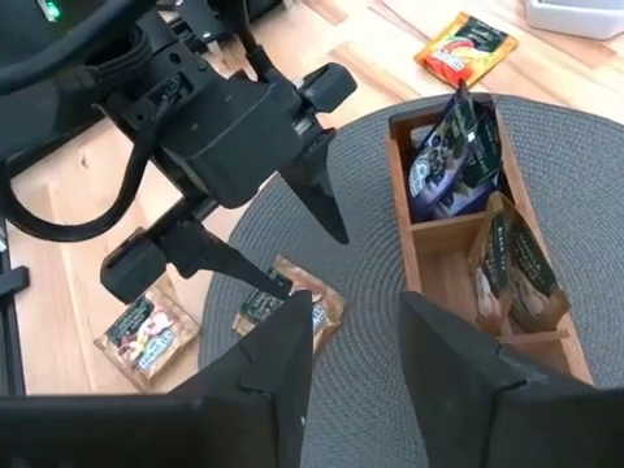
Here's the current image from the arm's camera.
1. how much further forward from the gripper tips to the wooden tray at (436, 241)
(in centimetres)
16.0 centimetres
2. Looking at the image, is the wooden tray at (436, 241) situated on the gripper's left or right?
right
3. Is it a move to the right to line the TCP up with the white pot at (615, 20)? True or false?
true
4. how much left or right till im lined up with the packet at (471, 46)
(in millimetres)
130 millimetres to the right
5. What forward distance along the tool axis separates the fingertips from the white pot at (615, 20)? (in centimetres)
28.4 centimetres
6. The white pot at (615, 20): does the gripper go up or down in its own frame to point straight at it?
up
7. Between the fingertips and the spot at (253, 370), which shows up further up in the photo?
the fingertips
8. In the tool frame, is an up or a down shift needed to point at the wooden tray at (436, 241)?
down
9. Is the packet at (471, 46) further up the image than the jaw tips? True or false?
true
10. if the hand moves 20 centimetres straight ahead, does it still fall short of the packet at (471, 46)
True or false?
true
